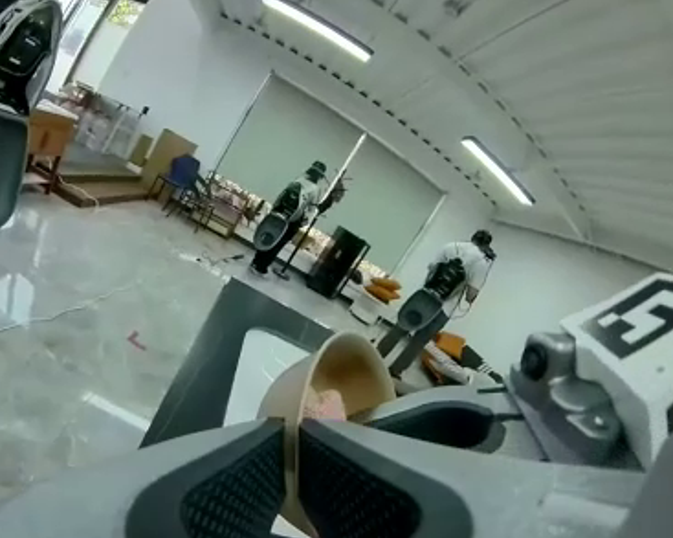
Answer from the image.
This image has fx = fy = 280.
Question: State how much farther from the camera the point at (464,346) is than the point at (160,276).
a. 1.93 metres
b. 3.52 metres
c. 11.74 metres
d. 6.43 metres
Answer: a.

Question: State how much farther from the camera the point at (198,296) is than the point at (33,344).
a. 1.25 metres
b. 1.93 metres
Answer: a.

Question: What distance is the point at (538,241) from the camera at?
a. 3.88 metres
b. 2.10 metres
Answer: a.

